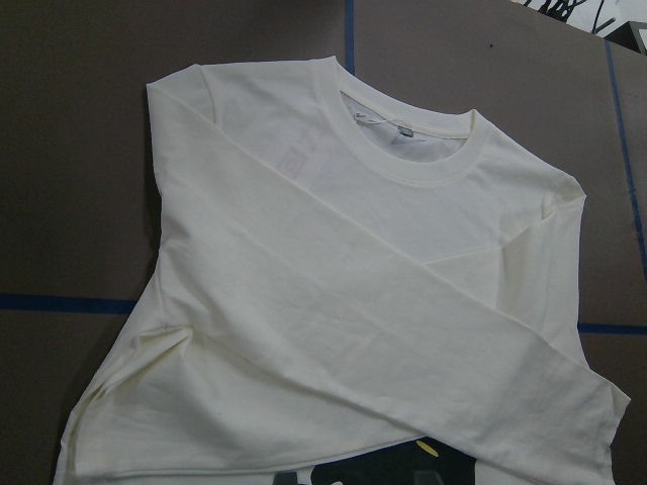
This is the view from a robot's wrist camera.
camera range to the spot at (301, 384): 13.9 inches
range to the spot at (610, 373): 19.6 inches
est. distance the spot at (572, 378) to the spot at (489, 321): 4.5 inches
